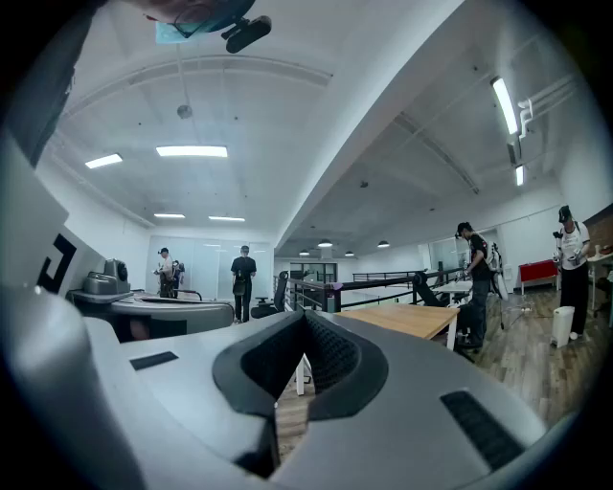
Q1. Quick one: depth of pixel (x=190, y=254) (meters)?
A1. 4.86 meters

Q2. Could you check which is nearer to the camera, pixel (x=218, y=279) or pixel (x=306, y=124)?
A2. pixel (x=306, y=124)

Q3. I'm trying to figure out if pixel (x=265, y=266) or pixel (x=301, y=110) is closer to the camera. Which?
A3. pixel (x=301, y=110)

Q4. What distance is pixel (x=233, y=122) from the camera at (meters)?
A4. 2.00 meters

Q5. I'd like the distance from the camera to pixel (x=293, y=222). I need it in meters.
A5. 3.06 meters

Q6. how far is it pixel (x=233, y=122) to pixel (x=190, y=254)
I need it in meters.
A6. 5.14 meters

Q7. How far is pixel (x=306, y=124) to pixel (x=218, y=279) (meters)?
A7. 5.73 meters

